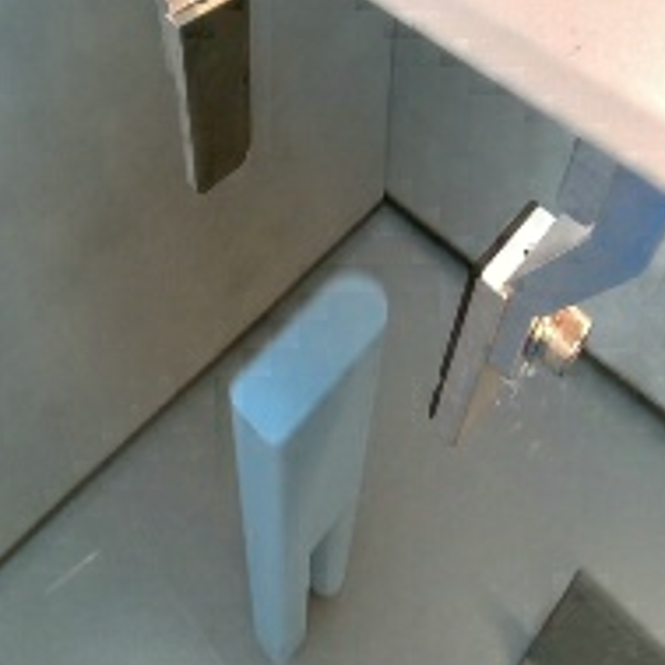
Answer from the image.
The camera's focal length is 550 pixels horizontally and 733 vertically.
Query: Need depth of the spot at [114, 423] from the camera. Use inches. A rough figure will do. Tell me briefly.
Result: Approximately 12 inches.
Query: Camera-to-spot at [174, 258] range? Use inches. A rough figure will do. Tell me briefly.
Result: Approximately 12 inches.
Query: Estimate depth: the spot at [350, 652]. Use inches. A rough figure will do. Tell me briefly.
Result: Maybe 10 inches.
